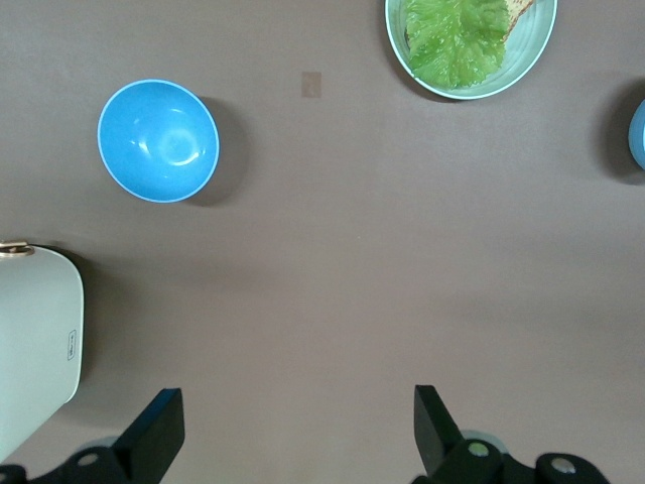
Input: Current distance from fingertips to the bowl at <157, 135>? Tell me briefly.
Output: Distance from the fingertips to the bowl at <157, 135>: 42.0 centimetres.
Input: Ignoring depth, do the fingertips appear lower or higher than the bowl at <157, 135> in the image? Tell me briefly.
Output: The fingertips are lower in the image.
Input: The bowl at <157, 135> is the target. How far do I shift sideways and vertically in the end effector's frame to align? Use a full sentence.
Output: Move the gripper 19.7 centimetres to the left and 17.0 centimetres up.
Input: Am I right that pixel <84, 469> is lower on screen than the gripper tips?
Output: Yes.
